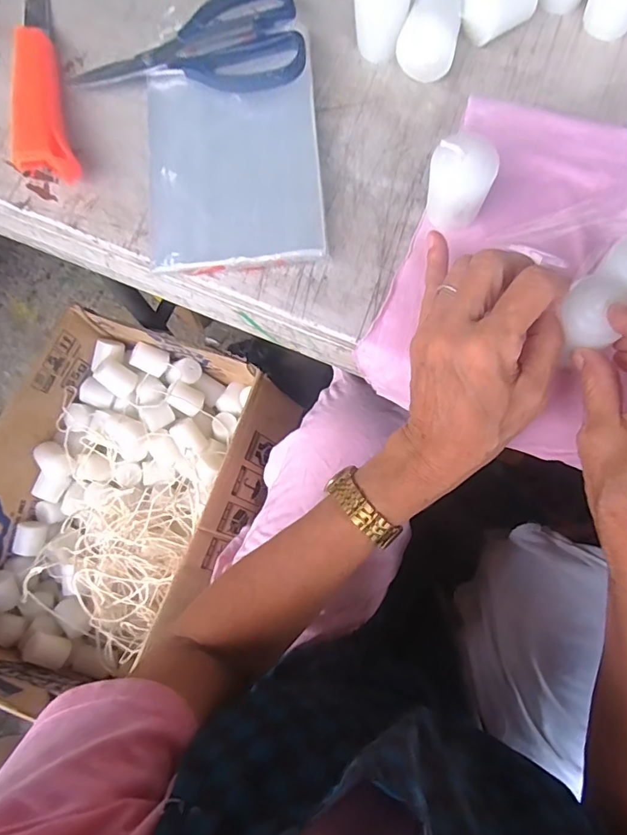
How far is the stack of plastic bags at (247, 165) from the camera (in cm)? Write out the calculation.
Endpoints: (289, 29), (289, 260)
Physical size ~ 15.6 cm
Apparent size = 260 - 29 = 231 px
Focal length ~ 480 px
Depth = focal length * physical size / apparent size = 480 * 15.6 / 231 = 32.4 cm
